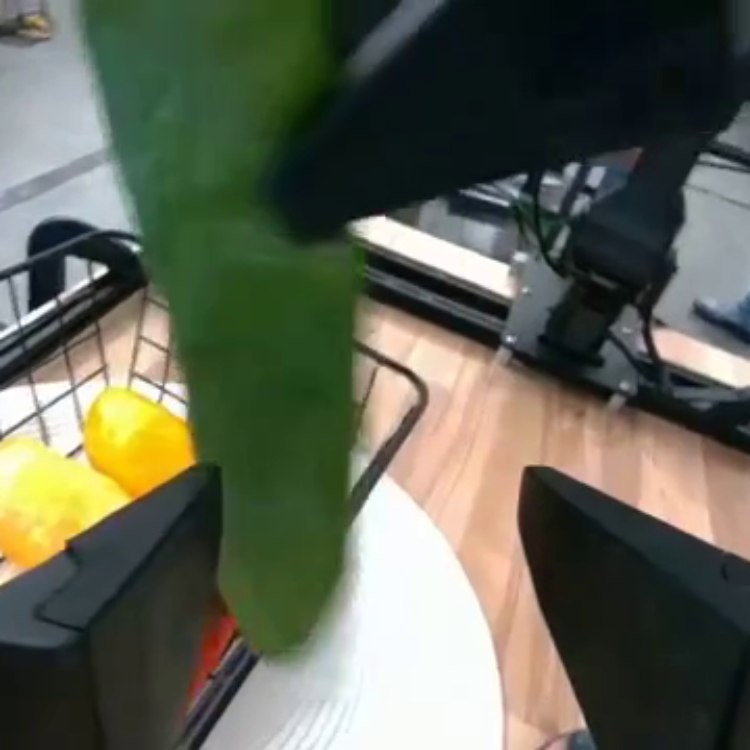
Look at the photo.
How far is the orange near (136, 436) from the end effector fingertips? Measure in inches. Just the number. -> 11.8
